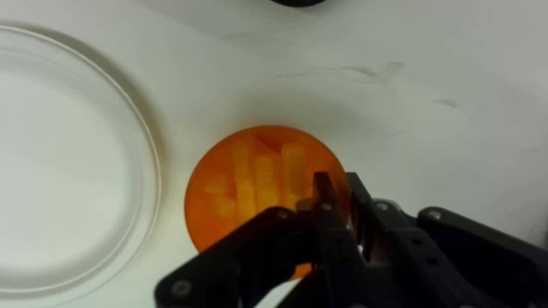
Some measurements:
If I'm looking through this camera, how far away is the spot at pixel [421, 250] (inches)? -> approximately 3.7 inches
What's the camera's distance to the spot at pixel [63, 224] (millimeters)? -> approximately 215 millimeters
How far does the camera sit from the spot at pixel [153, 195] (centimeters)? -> approximately 21.2 centimeters
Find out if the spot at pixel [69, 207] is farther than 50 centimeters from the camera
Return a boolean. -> false
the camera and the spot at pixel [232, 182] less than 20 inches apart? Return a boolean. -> true
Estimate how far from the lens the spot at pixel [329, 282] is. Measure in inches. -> approximately 3.1 inches
